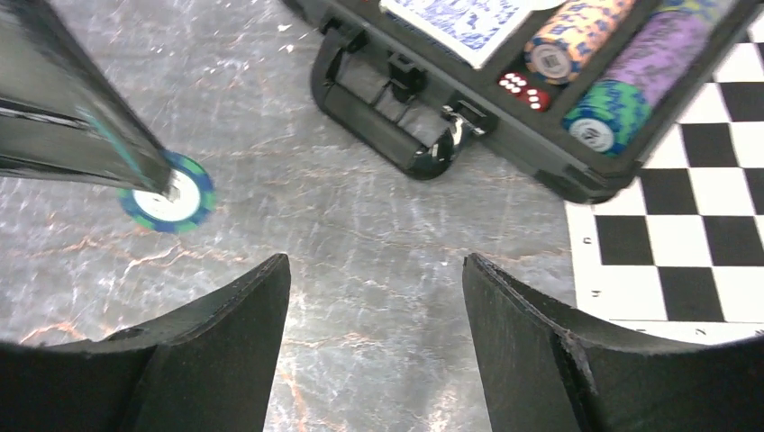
(1) Tell me how far the end effector's fingertips are from the case handle located at (422,161).
Solution: Measured at the fingertips, my distance to the case handle located at (422,161) is 5.8in.
(2) Quick sanity check: is the poker chip located at (173,213) closer than 9in to the end effector tips? (Y/N)
Solution: Y.
